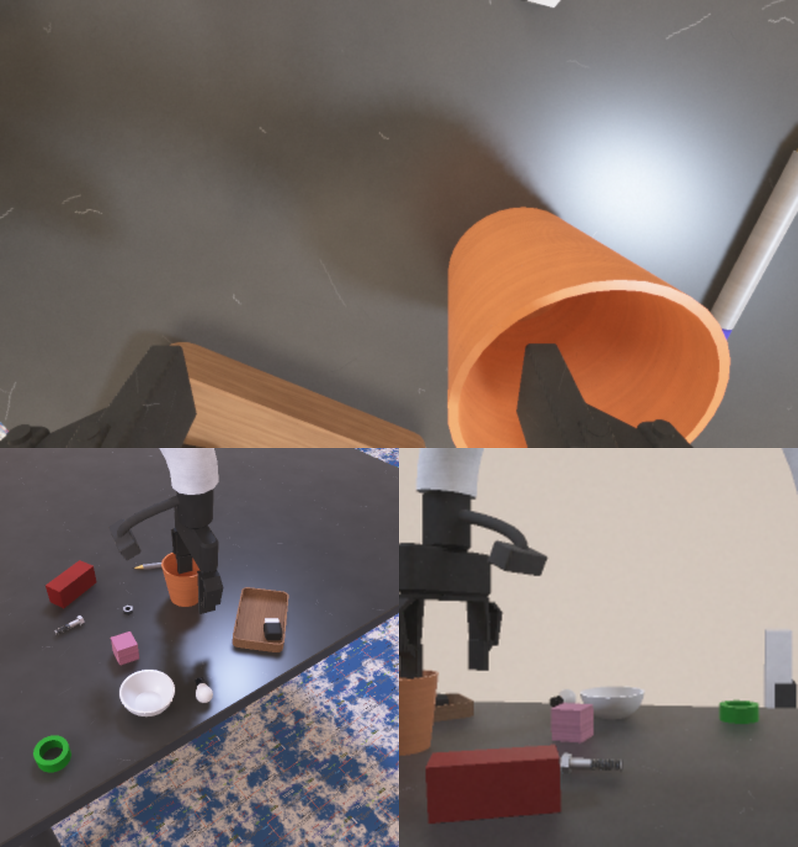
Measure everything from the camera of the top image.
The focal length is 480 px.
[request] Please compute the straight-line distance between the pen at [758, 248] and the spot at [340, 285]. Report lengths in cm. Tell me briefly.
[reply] I get 17.9cm.
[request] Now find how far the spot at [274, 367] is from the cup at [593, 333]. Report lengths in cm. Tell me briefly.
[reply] Estimated: 14.2cm.
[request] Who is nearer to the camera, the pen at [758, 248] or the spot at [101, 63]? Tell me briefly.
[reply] That's the spot at [101, 63].
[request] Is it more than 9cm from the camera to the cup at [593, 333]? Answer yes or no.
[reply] Yes
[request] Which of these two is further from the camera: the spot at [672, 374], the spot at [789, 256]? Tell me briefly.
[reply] The spot at [789, 256] lies farther out.
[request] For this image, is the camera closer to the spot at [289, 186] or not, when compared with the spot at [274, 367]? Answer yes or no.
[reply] Yes
